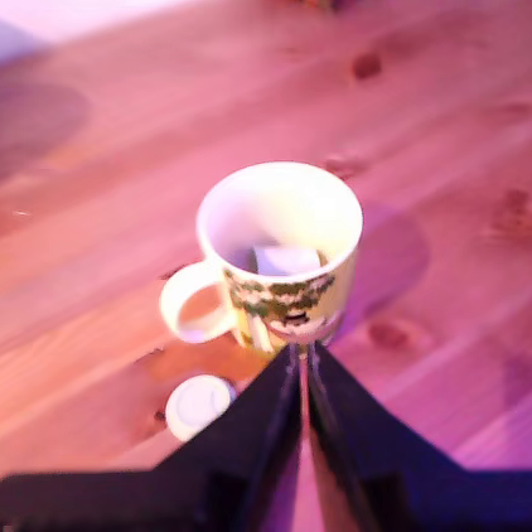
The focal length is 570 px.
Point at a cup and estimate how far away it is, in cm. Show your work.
Position in the image: (270, 203)
Endpoints: (245, 345), (280, 162)
Size in the image = √((280 − 245)² + (345 − 162)²) = 186 px
Physical size ≈ 10.1 cm
Distance from the camera = focal length × physical size ÷ size in the image = 570 × 10.1 ÷ 186 = 31.0 cm
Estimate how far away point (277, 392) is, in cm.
10.1
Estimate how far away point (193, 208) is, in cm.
39.8
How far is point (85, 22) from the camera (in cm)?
56.8
